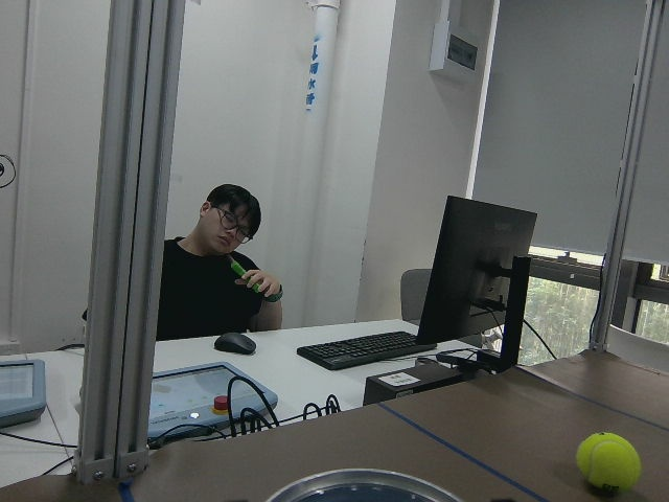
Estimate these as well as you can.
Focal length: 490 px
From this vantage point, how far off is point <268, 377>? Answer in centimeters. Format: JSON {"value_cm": 109.3}
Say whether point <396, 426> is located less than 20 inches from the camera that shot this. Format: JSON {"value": false}
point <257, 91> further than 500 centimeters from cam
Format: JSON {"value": false}
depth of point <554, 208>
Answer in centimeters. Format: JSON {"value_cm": 259.2}
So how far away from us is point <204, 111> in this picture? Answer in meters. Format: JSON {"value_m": 2.448}
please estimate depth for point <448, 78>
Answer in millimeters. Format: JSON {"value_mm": 2605}
